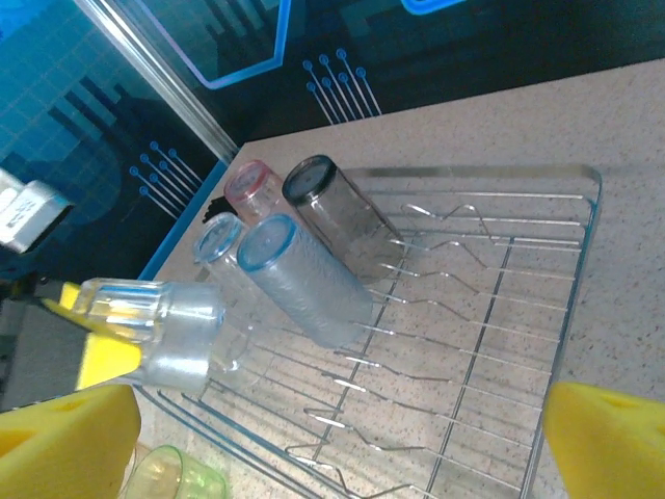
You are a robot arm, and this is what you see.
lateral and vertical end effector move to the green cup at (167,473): left: 168 mm / down: 302 mm
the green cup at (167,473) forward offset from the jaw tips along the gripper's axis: 194 mm
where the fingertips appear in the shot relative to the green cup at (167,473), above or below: above
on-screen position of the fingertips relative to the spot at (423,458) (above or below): above
